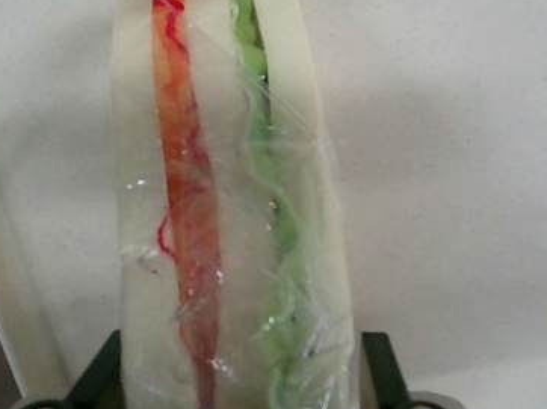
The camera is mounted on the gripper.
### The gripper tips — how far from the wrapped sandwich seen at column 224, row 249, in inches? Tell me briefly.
It measures 2.1 inches.

